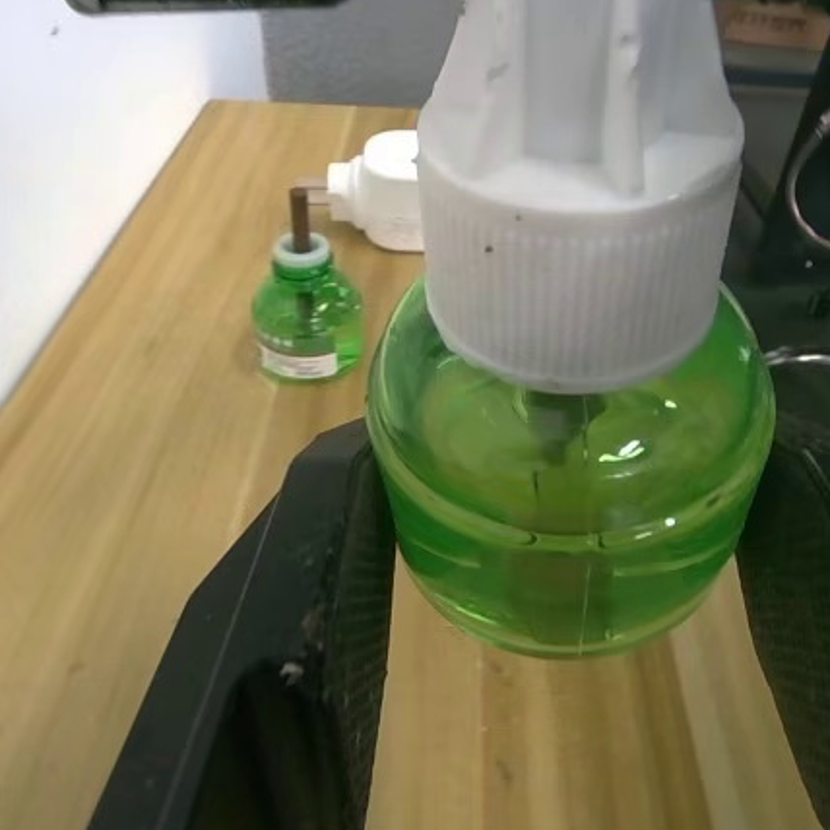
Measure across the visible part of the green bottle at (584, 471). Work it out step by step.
Real size ≈ 3.7 cm
Edge pixels: (383, 468), (759, 475)
Size in the image = √((759 - 383)² + (475 - 468)²) = 376 px
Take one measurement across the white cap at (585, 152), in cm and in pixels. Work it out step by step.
Real size ≈ 2.4 cm
Edge pixels: (421, 152), (739, 152)
Size in the image = 739 - 421 = 318 px
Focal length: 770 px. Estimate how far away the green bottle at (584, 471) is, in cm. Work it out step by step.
Distance = focal length · real size / size in the image = 770 · 3.7 / 376 = 7.6 cm
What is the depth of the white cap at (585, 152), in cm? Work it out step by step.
Distance = focal length · real size / size in the image = 770 · 2.4 / 318 = 5.8 cm
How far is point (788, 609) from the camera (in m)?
0.074
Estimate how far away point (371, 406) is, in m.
0.080
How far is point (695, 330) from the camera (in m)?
0.063
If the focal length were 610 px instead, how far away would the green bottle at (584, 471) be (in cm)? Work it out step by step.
Distance = focal length · real size / size in the image = 610 · 3.7 / 376 = 6.0 cm
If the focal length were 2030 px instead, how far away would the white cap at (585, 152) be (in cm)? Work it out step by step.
Distance = focal length · real size / size in the image = 2030 · 2.4 / 318 = 15.3 cm
